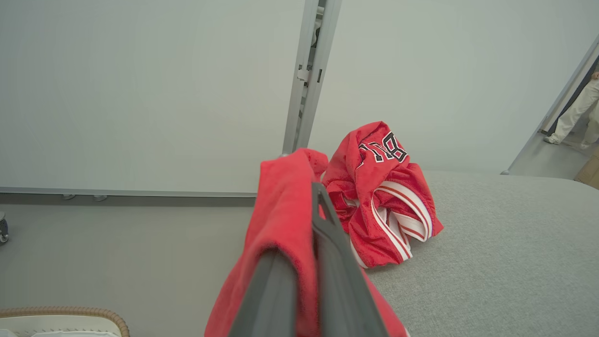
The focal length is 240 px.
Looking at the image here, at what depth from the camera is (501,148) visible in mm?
919

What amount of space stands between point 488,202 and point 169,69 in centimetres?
78.3

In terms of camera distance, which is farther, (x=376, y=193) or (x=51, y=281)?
(x=51, y=281)

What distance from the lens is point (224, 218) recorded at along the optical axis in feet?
2.67

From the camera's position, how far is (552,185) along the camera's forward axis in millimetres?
607

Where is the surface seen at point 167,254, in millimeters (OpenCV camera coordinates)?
(-375, 243, 649)

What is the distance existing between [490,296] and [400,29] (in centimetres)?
65.1

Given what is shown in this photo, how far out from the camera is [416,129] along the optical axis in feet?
2.66

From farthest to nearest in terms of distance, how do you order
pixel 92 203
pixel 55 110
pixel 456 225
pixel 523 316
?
pixel 92 203 > pixel 55 110 > pixel 456 225 > pixel 523 316

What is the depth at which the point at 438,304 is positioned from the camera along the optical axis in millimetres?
244

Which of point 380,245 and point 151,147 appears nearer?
point 380,245

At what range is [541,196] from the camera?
1.730ft

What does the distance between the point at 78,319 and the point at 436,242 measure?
594 millimetres

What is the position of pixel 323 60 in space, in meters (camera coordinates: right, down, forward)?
(0.064, -0.292, 0.657)

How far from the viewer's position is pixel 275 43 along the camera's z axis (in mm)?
616

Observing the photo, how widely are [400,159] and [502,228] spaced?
0.23 meters

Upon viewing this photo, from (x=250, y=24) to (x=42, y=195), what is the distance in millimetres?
880

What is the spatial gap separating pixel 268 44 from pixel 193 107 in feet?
0.84

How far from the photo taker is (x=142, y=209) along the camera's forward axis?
2.555ft

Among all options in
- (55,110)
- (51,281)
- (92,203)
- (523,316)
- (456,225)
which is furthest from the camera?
(92,203)

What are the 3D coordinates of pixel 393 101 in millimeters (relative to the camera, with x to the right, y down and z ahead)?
(294, -211, 746)

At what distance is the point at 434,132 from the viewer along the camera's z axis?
0.83 m
